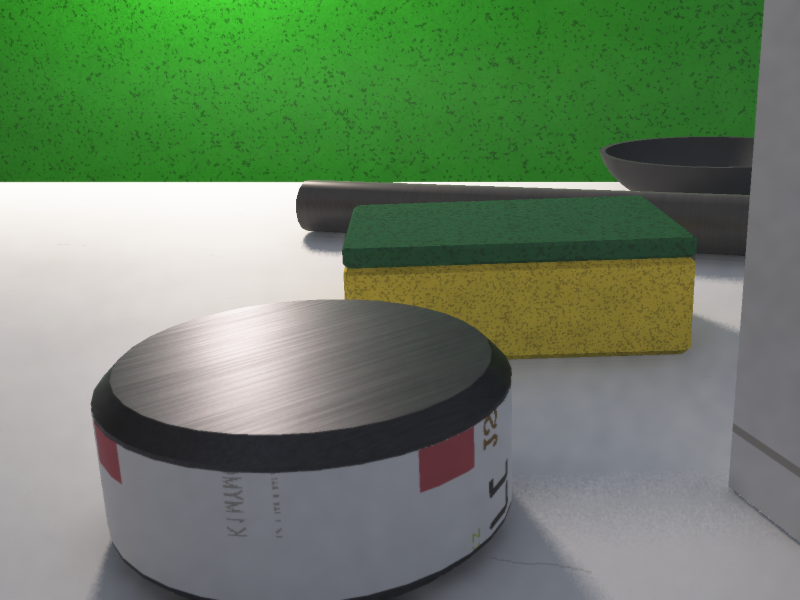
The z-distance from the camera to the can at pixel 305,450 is 6.0 inches.
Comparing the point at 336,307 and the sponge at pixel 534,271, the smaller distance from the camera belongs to the point at 336,307.
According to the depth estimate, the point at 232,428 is 6.2 inches from the camera.
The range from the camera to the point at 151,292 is 14.5 inches.
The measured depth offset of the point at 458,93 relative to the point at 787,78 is 26.0 inches.
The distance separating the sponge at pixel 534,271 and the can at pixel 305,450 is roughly 5.3 inches.
